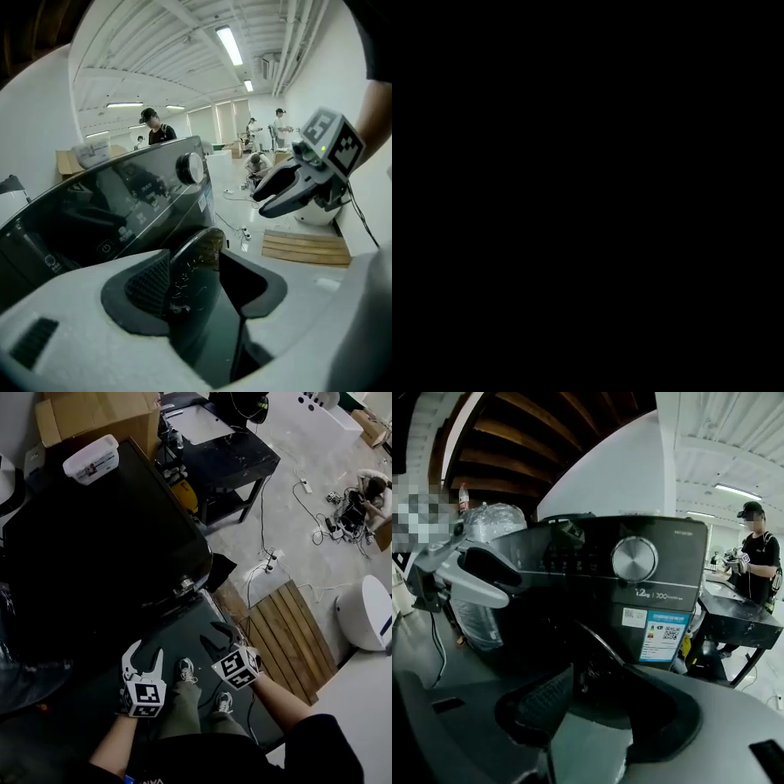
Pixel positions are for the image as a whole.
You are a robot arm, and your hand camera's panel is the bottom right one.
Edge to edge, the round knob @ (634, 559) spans 64mm.
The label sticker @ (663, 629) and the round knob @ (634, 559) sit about 128mm from each other.
